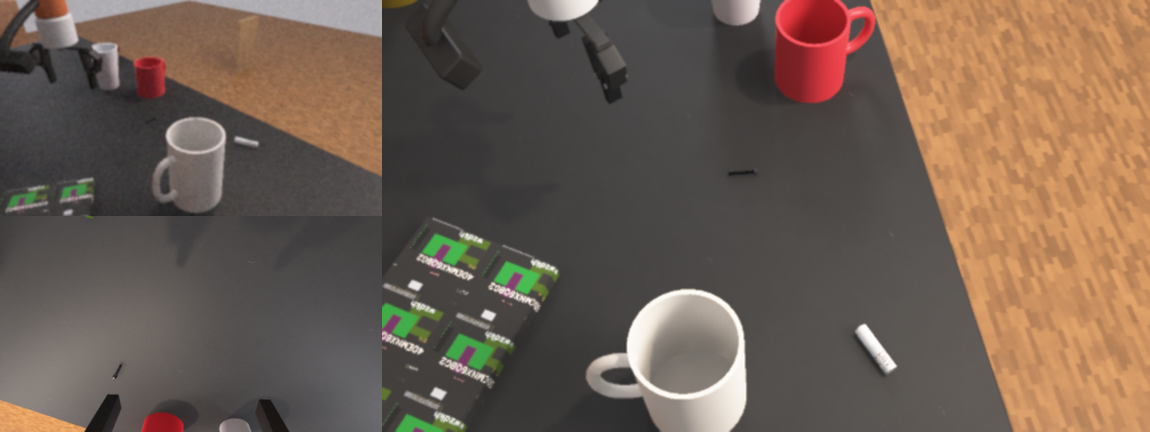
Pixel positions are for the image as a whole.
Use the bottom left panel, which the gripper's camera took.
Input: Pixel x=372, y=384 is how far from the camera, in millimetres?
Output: 248 millimetres.
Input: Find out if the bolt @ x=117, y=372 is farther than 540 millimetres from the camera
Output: Nope.
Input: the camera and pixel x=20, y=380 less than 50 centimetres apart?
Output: Yep.
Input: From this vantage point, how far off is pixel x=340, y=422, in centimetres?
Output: 28.9 centimetres.
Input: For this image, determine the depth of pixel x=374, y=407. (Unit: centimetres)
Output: 27.0 centimetres.
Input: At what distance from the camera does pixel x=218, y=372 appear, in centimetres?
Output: 24.5 centimetres.
